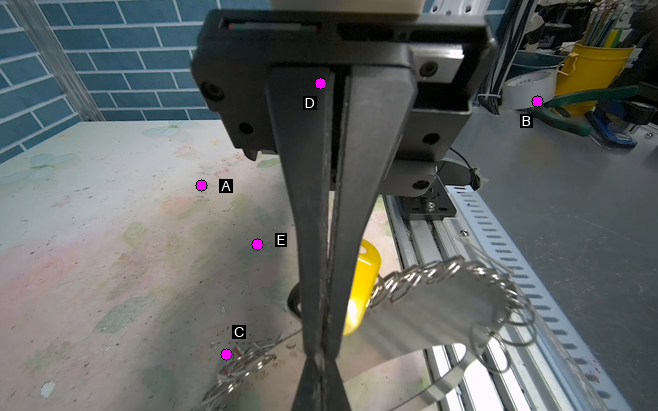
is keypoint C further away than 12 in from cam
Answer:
no
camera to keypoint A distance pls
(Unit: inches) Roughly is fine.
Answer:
15 in
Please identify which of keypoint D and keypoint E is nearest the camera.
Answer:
keypoint D
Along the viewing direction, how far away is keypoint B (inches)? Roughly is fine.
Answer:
22 in
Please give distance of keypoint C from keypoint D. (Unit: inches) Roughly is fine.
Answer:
8 in
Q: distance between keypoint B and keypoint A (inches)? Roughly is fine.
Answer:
28 in
